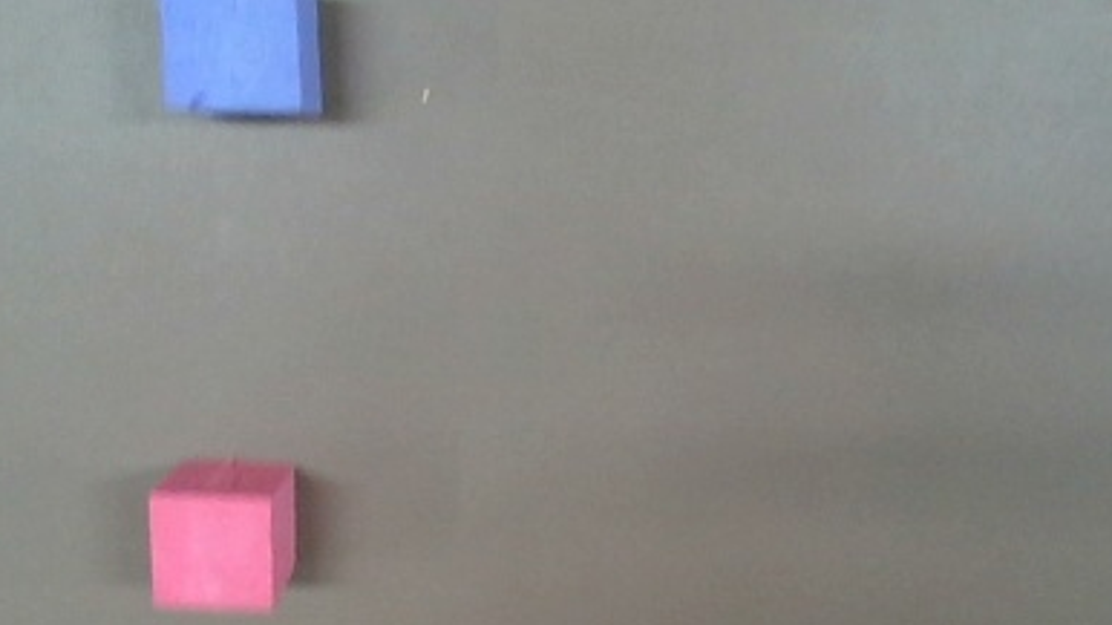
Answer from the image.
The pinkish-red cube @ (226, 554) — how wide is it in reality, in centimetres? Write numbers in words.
seven centimetres

